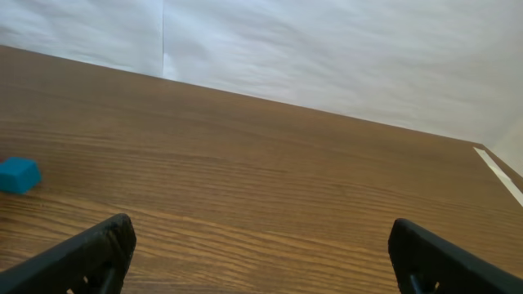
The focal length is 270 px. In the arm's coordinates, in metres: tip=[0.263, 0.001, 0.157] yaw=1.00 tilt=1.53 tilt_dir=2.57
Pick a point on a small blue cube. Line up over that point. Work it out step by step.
Small blue cube: at (17, 175)
Spot straight below the gripper: below the image
Gap right in the image ≈ -0.236 m
Gap up in the image ≈ 0.149 m
Image right, in the arm's axes = (cos(yaw), sin(yaw)) = (cos(1.00), sin(1.00)) = (0.540, 0.841)
Image up, in the arm's axes = (-sin(yaw), cos(yaw)) = (-0.841, 0.540)
Move = gap right · image right + gap up · image up = -0.236 · (0.540, 0.841) + 0.149 · (-0.841, 0.540) = (-0.253, -0.118) m
New position = tip + move = (0.263, 0.001) + (-0.253, -0.118) = (0.010, -0.117) m
Length of the move = √((-0.253)² + (-0.118)²) = 0.279 m
Lined up before the move (within 0.02 m)? 0.279 ≥ 0.02, so no
